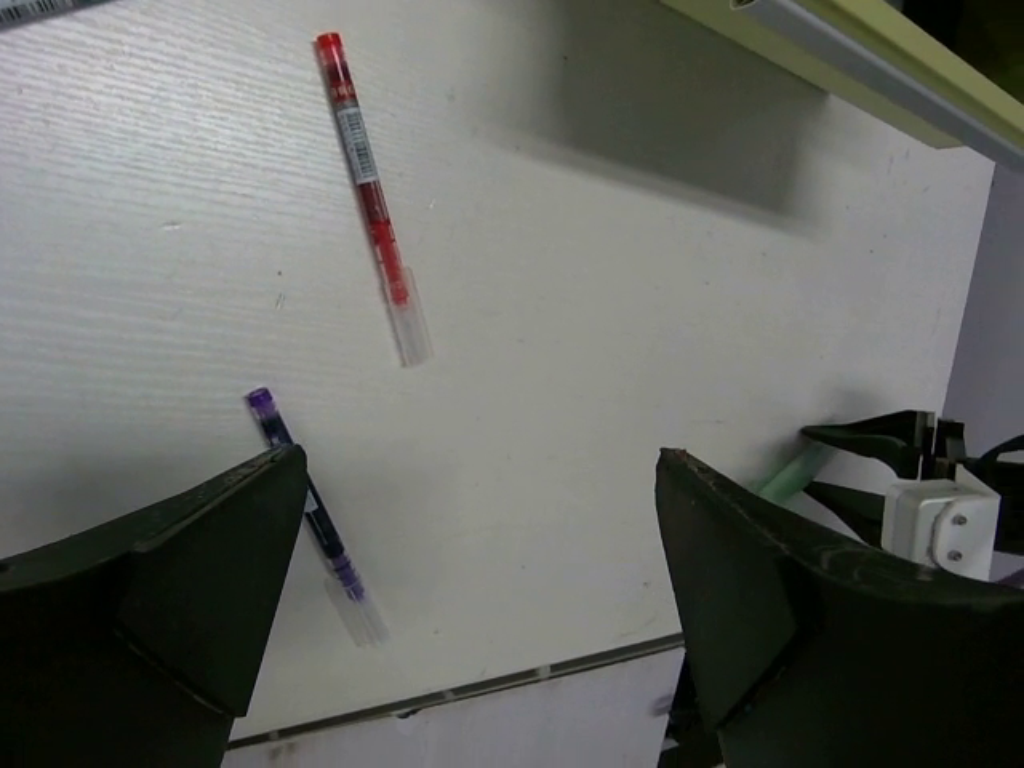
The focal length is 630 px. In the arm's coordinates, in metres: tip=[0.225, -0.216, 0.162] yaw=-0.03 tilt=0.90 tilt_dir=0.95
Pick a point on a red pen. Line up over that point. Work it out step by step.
Red pen: pixel (400, 288)
Where the gripper would land: (290, 378)
Gap right in the image ≈ 0.049 m
Gap up in the image ≈ 0.038 m
Image right, in the arm's axes = (cos(yaw), sin(yaw)) = (cos(-0.03), sin(-0.03)) = (1.000, -0.030)
Image up, in the arm's axes = (-sin(yaw), cos(yaw)) = (0.030, 1.000)
Move = gap right × image right + gap up × image up = 0.049 × (1.000, -0.030) + 0.038 × (0.030, 1.000) = (0.050, 0.037) m
Target = tip + move = (0.225, -0.216) + (0.050, 0.037) = (0.275, -0.179) m
Length of the move = √(0.050² + 0.037²) = 0.062 m
Lined up before moving (within 0.02 m)? 0.062 ≥ 0.02, so no
